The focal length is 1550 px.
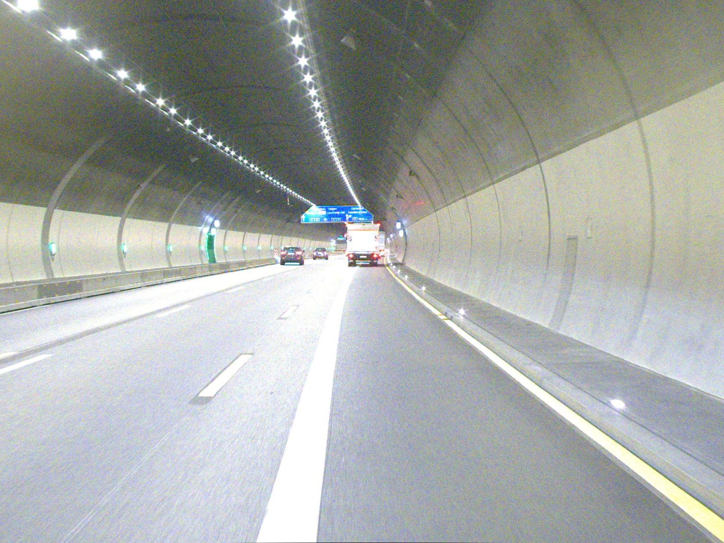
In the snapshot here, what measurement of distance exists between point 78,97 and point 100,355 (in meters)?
33.8

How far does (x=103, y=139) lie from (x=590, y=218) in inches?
1612

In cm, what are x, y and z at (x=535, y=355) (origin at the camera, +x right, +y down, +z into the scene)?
(232, 112, 2076)

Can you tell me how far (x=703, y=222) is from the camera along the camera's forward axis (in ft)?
55.8

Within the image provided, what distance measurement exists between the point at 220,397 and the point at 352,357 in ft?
19.3

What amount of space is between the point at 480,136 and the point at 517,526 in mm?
31440

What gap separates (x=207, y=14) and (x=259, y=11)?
3.46 metres

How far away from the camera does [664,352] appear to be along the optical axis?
1780 cm

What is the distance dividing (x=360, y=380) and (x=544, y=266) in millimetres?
14512

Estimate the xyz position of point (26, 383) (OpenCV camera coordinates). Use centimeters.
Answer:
(-359, 119, 1660)

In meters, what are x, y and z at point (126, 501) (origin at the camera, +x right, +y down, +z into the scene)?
(-1.38, 1.34, 9.08)

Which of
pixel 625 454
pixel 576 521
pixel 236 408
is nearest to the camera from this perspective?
pixel 576 521

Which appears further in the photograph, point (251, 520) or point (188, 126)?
point (188, 126)

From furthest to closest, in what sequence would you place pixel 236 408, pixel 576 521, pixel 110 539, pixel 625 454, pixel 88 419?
pixel 236 408 > pixel 88 419 > pixel 625 454 > pixel 576 521 > pixel 110 539

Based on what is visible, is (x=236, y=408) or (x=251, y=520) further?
(x=236, y=408)

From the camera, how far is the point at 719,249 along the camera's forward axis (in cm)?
1616

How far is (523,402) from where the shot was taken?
50.3ft

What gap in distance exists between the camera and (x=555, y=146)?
1092 inches

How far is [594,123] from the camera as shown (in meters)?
23.1

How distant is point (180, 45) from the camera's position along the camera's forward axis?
167 feet

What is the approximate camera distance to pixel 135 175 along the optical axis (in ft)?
253

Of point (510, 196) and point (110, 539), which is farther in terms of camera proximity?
point (510, 196)

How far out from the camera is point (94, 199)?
71237 millimetres
